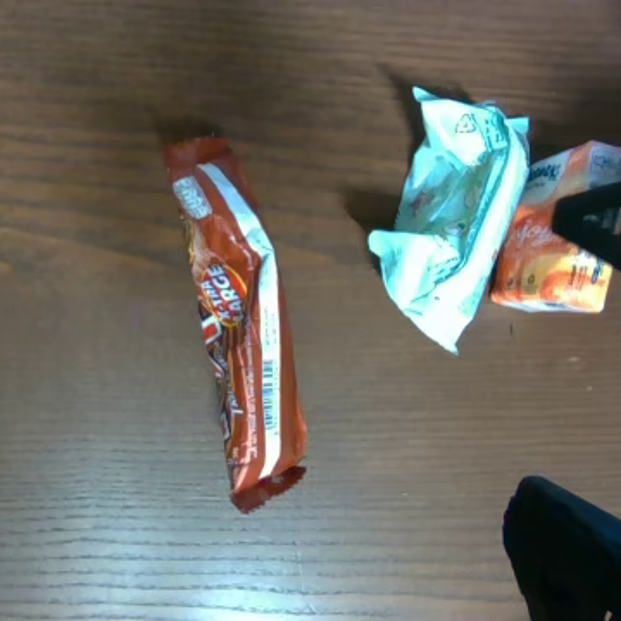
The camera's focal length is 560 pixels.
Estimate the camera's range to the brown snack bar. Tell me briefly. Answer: Around 256 millimetres.
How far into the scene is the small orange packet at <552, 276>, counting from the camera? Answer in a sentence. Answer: The small orange packet at <552, 276> sits about 248 millimetres away.
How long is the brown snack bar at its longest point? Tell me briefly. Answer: Around 167 millimetres, longest side.
